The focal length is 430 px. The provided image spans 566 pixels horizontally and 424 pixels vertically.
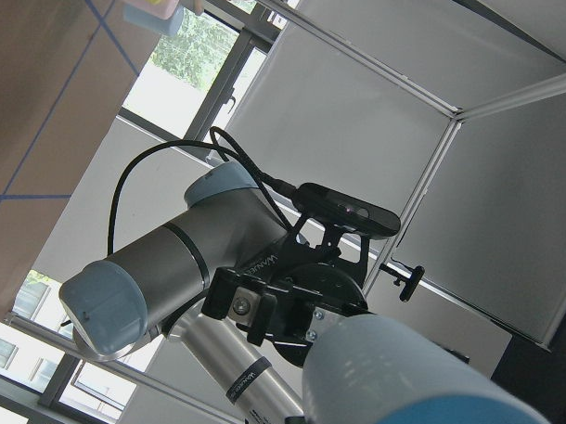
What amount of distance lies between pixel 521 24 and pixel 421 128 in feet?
3.173

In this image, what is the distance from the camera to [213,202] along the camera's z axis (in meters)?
0.437

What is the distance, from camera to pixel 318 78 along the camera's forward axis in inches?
102.29

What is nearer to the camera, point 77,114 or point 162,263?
point 162,263

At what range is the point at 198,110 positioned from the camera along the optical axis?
2.666 m

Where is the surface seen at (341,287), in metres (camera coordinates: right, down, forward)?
(0.045, 0.057, 0.328)

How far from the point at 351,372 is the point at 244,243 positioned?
29.4 centimetres

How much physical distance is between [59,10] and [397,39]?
2.433 m

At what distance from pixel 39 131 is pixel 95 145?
13.93 inches

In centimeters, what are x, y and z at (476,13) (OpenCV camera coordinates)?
(125.5, -129.0, 279.9)

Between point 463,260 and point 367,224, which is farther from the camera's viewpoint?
point 463,260

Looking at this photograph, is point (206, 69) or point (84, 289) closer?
point (84, 289)

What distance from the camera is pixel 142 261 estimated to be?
15.16 inches

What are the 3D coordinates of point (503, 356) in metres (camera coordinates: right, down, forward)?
(1.412, 0.928, 2.776)

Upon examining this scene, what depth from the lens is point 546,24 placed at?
105.03 inches

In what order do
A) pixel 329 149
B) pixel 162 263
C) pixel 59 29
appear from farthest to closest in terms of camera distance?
pixel 329 149 → pixel 59 29 → pixel 162 263

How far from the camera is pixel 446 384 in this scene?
0.117 metres

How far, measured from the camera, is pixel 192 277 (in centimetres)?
40.4

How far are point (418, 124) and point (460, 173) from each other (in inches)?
16.76

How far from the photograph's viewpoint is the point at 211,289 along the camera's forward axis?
21.0cm

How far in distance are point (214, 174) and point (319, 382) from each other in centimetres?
32.6

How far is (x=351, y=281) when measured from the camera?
0.333 m

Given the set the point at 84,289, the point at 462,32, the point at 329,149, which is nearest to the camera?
the point at 84,289
